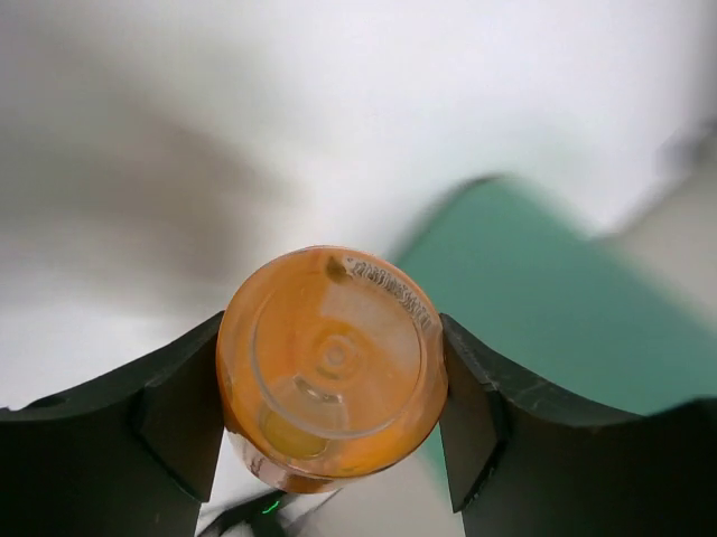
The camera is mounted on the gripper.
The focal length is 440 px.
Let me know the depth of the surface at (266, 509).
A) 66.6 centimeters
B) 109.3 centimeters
A) 66.6 centimeters
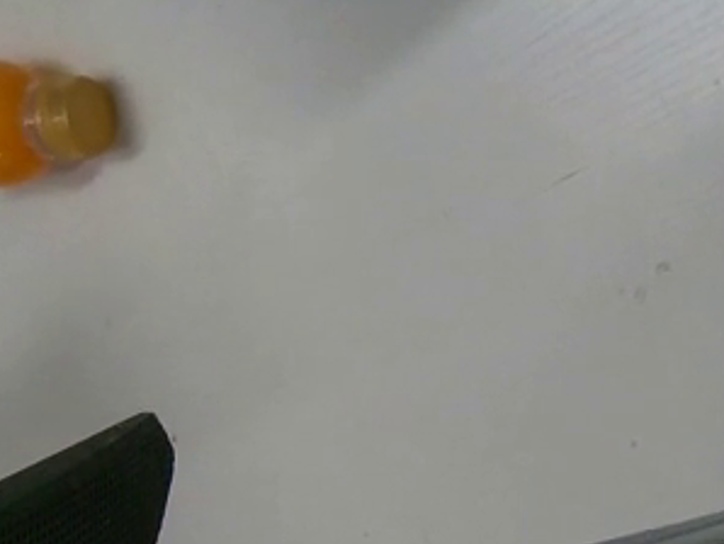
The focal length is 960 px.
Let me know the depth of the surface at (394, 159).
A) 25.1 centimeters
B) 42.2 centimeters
B) 42.2 centimeters
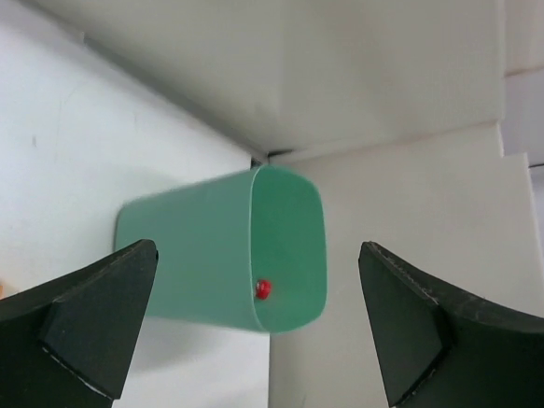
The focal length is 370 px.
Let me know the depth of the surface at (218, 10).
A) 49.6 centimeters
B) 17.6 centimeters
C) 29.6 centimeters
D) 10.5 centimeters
A) 49.6 centimeters
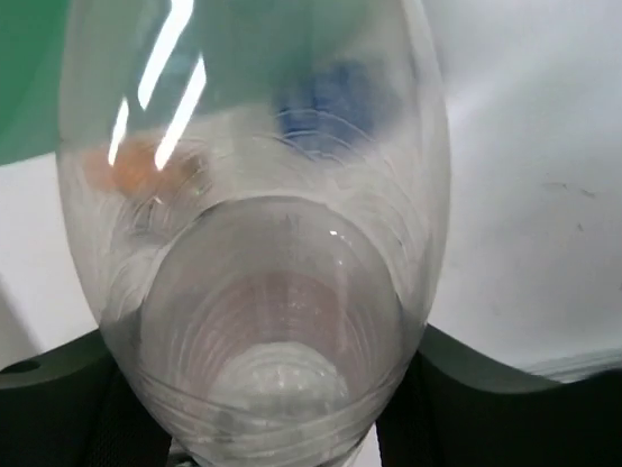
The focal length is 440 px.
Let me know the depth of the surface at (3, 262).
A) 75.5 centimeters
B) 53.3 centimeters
A) 75.5 centimeters
